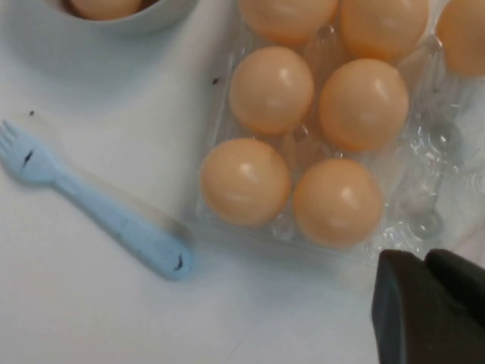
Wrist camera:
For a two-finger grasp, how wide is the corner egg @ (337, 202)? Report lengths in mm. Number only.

43

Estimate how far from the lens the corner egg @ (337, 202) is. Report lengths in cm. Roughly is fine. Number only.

22

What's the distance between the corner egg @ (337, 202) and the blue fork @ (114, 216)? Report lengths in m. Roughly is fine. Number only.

0.16

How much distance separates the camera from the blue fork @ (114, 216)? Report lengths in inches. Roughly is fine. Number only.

12

